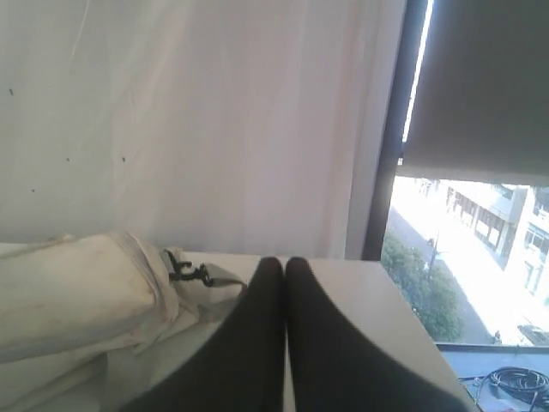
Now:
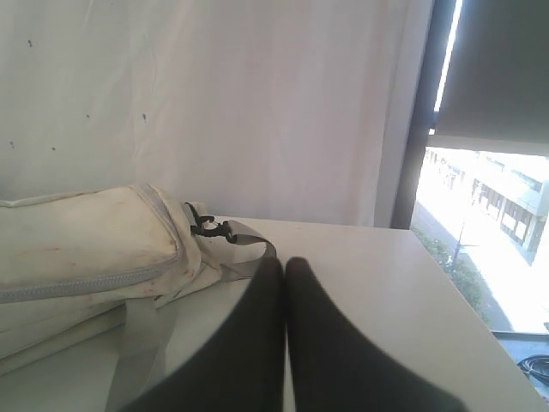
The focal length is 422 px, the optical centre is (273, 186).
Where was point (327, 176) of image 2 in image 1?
[300, 210]
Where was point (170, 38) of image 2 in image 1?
[147, 85]
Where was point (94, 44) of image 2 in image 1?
[73, 91]
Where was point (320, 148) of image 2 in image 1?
[293, 184]
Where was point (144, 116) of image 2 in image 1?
[123, 159]
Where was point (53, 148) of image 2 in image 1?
[33, 190]
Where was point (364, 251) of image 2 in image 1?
[336, 285]
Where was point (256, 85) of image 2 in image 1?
[230, 127]
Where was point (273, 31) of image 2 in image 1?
[245, 78]
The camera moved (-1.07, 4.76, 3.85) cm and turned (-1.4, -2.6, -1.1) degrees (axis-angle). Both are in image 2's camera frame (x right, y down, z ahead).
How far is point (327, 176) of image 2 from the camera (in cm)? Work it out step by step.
Same point in image 1: (300, 210)
Lens distortion: small
Corrected for the turn = (300, 210) rotated by (1.4, 2.6, 1.1) degrees = (319, 200)
Parallax in y = 200 - 176 = 24 px
Pixels from centre = 200 - 186 = 14 px
Depth = (focal length * move down - pixels from centre * move ahead) / parallax = (422 * 4.76 - 14 * 3.85) / 24 = (2008.72 - 53.9) / 24 = 1954.82 / 24 = 81.5 cm
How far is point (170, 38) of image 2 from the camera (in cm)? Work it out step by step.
Same point in image 1: (147, 85)
Lens distortion: small
Corrected for the turn = (147, 85) rotated by (1.4, 2.6, 1.1) degrees = (169, 73)
Parallax in y = 73 - 38 = 35 px
Pixels from centre = 73 - 186 = -113 px
Depth = (focal length * move down - pixels from centre * move ahead) / parallax = (422 * 4.76 - (-113) * 3.85) / 35 = (2008.72 - (-435.05)) / 35 = 2443.77 / 35 = 69.8 cm
